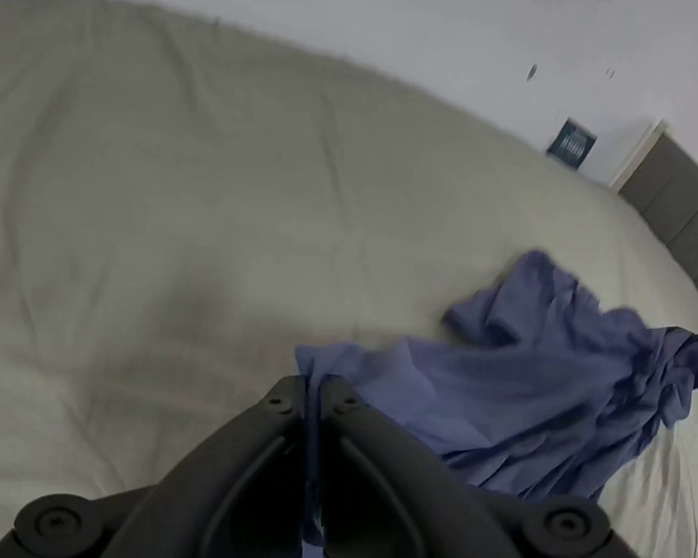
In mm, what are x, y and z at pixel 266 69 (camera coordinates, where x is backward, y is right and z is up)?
(-518, -135, 353)

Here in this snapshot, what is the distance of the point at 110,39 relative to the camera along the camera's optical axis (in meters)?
0.392

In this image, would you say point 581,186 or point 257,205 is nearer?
point 257,205

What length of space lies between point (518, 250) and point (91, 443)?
0.508 meters

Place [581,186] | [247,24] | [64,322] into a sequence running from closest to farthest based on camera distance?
[64,322]
[247,24]
[581,186]

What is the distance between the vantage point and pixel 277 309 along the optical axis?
261 millimetres

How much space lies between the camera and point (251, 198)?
314 mm

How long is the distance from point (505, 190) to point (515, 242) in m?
0.154

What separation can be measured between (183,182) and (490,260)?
1.165 feet

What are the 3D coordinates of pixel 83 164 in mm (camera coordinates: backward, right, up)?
(-249, -239, 97)

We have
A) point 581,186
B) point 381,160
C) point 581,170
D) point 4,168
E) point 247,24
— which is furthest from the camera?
point 581,170

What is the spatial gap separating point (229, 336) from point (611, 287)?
0.636 m

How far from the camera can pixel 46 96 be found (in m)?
0.268

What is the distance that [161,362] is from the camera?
0.201 metres

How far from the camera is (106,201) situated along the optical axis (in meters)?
0.242

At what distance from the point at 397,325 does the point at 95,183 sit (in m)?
0.287

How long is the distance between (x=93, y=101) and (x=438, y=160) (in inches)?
19.67

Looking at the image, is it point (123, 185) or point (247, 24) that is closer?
point (123, 185)

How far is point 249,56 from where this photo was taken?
1.746ft

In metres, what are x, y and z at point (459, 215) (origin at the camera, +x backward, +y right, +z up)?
(-0.452, 0.147, 0.081)

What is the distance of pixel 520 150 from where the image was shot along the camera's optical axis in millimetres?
816

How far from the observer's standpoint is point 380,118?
21.89 inches

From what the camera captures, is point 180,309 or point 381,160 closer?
point 180,309
